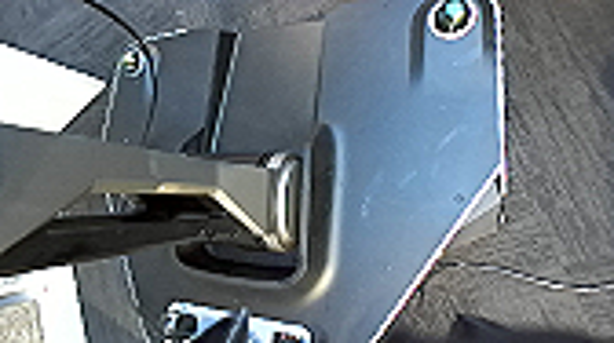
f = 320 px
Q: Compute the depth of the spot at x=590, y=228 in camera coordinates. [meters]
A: 0.520 meters, roughly.
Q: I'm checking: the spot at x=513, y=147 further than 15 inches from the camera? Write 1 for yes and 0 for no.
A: 1
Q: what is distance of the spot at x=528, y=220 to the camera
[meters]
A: Roughly 0.547 meters from the viewpoint.
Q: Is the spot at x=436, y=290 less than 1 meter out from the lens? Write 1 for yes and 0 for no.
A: 1
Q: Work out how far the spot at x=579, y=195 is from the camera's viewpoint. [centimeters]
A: 52.6 centimeters or so.
